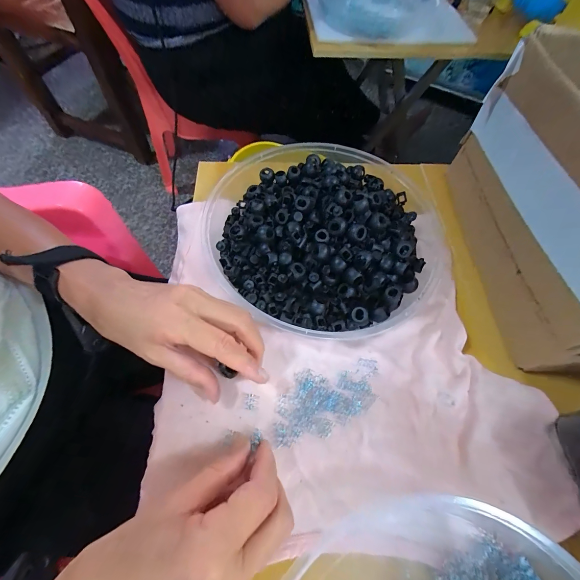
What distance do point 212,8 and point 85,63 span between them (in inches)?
44.19

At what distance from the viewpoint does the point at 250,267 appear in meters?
0.282

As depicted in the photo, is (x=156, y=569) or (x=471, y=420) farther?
(x=471, y=420)

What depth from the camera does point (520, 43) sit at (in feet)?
0.818

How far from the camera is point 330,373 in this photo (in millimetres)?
250

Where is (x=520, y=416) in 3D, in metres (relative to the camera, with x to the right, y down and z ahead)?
(0.192, 0.106, 0.236)

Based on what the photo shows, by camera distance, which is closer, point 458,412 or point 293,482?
point 293,482

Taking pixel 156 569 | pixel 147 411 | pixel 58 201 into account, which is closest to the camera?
pixel 156 569

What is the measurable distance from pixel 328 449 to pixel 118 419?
1.040 feet

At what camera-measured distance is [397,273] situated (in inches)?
10.74

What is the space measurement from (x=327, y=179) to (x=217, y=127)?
0.516 meters

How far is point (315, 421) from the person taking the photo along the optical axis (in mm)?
230

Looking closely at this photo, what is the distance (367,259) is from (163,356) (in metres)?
0.186

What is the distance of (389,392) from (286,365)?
0.300 ft

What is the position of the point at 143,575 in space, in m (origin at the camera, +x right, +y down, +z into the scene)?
(-0.069, 0.136, 0.134)

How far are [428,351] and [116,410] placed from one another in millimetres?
405

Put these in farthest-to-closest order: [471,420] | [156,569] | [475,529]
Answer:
[471,420] > [475,529] > [156,569]

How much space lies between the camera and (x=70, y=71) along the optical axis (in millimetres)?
1223

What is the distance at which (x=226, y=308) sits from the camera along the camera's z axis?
21.2 centimetres

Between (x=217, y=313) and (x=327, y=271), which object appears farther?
(x=327, y=271)

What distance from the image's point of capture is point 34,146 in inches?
39.97

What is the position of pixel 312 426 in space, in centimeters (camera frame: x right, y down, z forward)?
(1.8, 11.0, 22.9)

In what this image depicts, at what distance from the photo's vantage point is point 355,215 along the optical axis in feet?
0.884
